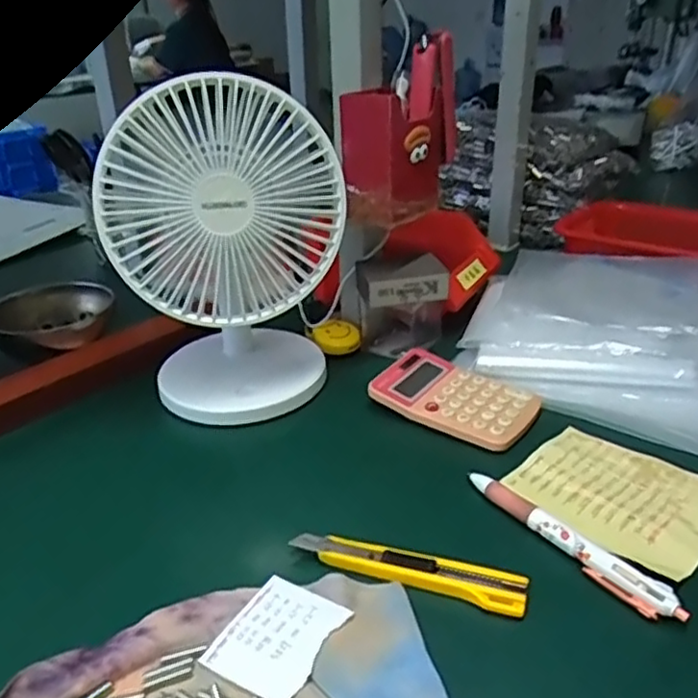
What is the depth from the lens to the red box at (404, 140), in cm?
54.0
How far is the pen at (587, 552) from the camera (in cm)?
38.2
